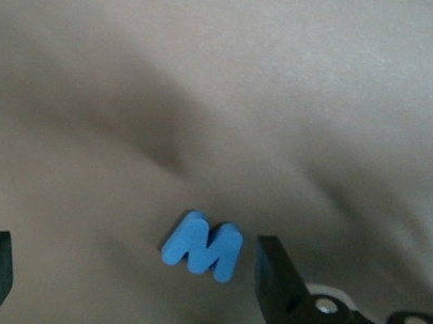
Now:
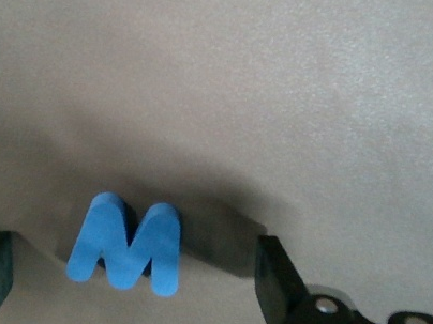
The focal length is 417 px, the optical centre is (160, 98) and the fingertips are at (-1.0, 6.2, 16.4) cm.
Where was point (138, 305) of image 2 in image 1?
[204, 285]
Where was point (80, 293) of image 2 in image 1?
[169, 271]
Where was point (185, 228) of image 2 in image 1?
[245, 241]
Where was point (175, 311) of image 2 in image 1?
[222, 292]
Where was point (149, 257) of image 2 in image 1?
[218, 256]
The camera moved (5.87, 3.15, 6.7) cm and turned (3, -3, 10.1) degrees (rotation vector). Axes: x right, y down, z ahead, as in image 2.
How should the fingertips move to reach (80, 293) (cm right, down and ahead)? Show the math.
Match in image 1: (169, 271)
Lens distortion: small
Without the rotation = (169, 271) rotated by (-3, 3, -10.1) degrees = (224, 292)
Shift in x = 224 − 80 = 144 px
Pixels from centre = 224 − 160 = 64 px
Depth = (focal length × move right − pixels from centre × move ahead) ÷ shift = (417 × 5.87 − 64 × 6.7) ÷ 144 = (2447.79 − 428.8) ÷ 144 = 2018.99 ÷ 144 = 14.0 cm
Right of the camera = (x − centre x) × depth ÷ focal length = (80 − 160) × 14.0 ÷ 417 = -2.7 cm
Down from the camera = (y − centre y) × depth ÷ focal length = (293 − 98) × 14.0 ÷ 417 = 6.5 cm
From the fingertips = (right, down, depth) − fingertips = (-2.7, 6.5, 14.0) − (-1.0, 6.2, 16.4) = (-1.7, 0.3, -2.4) cm
Between the fingers? yes
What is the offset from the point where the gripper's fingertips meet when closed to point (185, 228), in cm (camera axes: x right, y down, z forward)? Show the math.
Match in image 1: (245, 241)
Lens distortion: small
Without the rotation = (245, 241) rotated by (-3, 3, -10.1) degrees = (296, 248)
Shift in x = 296 − 185 = 111 px
Pixels from centre = 296 − 160 = 136 px
Depth = (focal length × move right − pixels from centre × move ahead) ÷ shift = (417 × 5.87 − 136 × 6.7) ÷ 111 = (2447.79 − 911.2) ÷ 111 = 1536.59 ÷ 111 = 13.8 cm
Right of the camera = (x − centre x) × depth ÷ focal length = (185 − 160) × 13.8 ÷ 417 = 0.8 cm
Down from the camera = (y − centre y) × depth ÷ focal length = (228 − 98) × 13.8 ÷ 417 = 4.3 cm
From the fingertips = (right, down, depth) − fingertips = (0.8, 4.3, 13.8) − (-1.0, 6.2, 16.4) = (1.8, -1.9, -2.6) cm
Between the fingers? no
